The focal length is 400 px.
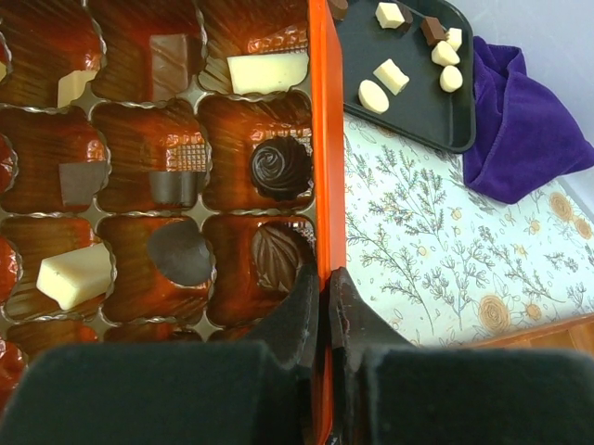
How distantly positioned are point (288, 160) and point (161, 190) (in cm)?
5.8

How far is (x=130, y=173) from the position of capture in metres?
0.19

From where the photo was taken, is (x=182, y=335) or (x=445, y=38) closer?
(x=182, y=335)

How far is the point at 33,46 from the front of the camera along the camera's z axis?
0.624ft

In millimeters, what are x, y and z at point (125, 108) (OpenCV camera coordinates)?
(-74, -49, 179)

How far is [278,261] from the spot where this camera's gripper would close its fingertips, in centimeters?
2.9

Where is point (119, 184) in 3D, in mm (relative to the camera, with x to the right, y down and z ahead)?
(-79, -17, 185)

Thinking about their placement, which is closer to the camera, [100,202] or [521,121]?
[100,202]

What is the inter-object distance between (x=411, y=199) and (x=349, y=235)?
87 millimetres

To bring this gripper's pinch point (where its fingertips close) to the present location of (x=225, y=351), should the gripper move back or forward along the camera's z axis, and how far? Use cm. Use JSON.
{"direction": "back", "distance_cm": 11.4}

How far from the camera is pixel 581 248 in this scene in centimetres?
46.4

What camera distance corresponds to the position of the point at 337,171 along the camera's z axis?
0.15 m

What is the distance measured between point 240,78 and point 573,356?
0.537 ft

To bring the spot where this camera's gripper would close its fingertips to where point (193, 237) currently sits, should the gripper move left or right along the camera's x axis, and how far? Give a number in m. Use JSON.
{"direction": "left", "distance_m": 0.055}

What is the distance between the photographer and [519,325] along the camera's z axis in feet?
1.26

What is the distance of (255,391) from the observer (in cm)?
3.4

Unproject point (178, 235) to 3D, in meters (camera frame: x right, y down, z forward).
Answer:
(-0.051, 0.006, 0.177)

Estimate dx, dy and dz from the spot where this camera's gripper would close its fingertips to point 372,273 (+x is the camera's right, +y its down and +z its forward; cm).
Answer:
(5.6, 2.5, 20.1)

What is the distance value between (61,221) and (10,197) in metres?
0.02

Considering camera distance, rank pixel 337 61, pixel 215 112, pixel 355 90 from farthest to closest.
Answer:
pixel 355 90, pixel 215 112, pixel 337 61

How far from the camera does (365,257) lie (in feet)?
1.16

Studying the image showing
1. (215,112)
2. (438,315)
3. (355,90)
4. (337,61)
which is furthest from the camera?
(355,90)

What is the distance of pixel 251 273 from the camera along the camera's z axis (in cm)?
18.0

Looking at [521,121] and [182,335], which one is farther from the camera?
[521,121]

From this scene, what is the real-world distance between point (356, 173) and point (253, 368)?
0.36m

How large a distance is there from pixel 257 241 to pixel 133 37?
10.6cm

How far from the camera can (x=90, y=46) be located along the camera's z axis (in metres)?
0.20
